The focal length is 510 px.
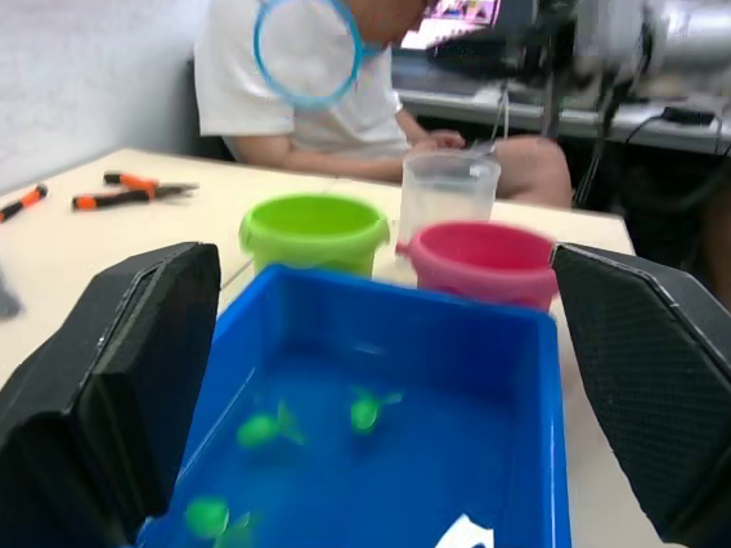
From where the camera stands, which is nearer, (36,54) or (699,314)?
(699,314)

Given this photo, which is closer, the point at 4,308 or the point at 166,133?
the point at 4,308

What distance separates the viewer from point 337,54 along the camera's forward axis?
89.0 cm

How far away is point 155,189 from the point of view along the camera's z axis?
2.114ft

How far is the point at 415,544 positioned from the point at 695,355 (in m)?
0.212

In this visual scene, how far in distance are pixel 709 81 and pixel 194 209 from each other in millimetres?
529

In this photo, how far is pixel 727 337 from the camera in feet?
0.206

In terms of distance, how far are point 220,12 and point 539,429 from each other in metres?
0.798

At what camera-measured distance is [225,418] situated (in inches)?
11.54

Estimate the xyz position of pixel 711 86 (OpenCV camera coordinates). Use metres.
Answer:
(0.240, -0.130, 0.354)

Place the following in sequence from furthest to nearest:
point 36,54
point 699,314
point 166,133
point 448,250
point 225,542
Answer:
point 166,133, point 36,54, point 448,250, point 225,542, point 699,314

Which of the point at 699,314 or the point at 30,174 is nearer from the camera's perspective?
the point at 699,314

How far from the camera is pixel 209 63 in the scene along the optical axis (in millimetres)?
803

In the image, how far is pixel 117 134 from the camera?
80.7 cm

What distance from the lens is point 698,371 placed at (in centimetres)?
6.2

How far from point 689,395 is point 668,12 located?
0.354 metres

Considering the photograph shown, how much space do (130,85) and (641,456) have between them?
3.012ft

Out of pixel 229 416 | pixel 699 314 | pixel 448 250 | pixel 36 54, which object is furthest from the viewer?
pixel 36 54

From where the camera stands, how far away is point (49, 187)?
0.664 m

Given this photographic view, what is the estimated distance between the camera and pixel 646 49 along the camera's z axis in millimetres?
330

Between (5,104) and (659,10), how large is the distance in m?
0.719

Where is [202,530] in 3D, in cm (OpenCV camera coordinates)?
(-7.6, 11.9, 22.7)

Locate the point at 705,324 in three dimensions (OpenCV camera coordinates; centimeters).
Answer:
(4.3, 0.6, 6.5)
